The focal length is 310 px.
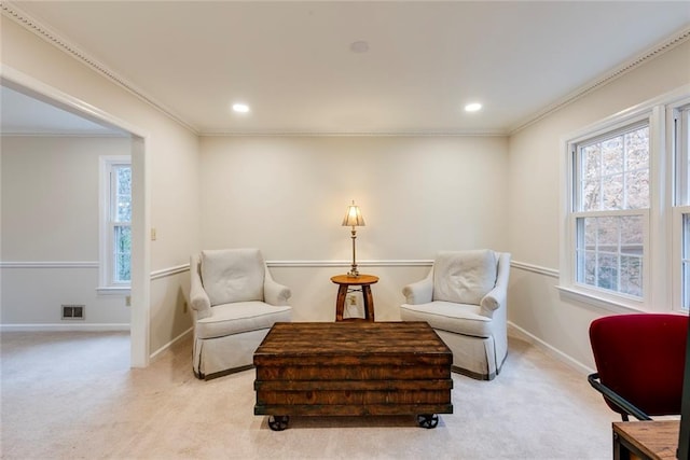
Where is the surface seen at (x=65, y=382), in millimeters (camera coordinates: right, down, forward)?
(-2124, 1162, 2320)

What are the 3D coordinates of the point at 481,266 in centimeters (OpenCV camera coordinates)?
(130, 35, 292)

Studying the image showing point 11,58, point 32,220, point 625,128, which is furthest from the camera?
point 32,220

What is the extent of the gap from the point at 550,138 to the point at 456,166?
945 mm

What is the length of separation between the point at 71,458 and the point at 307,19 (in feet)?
8.55

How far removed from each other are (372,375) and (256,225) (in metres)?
2.33

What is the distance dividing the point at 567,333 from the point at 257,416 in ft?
8.43

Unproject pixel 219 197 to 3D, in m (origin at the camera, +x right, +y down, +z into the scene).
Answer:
(-1.46, -0.38, 3.55)

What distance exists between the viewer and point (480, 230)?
3.59 meters

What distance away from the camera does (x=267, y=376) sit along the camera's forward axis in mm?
1766

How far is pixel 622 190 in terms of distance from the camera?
89.4 inches

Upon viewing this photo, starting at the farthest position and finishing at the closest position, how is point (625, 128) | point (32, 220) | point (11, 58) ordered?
point (32, 220) → point (625, 128) → point (11, 58)

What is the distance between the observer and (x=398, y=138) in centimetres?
358

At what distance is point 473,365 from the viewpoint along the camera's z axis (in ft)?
7.89

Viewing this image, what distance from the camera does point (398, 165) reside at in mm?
3584

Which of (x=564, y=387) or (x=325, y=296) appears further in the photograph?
(x=325, y=296)

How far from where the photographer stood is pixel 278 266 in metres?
3.57

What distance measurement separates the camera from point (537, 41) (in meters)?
1.84

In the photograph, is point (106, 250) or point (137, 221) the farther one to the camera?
point (106, 250)

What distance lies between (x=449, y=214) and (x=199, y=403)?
300cm

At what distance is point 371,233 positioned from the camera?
358cm

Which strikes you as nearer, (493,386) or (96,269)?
(493,386)

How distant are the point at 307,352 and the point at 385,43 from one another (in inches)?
75.4
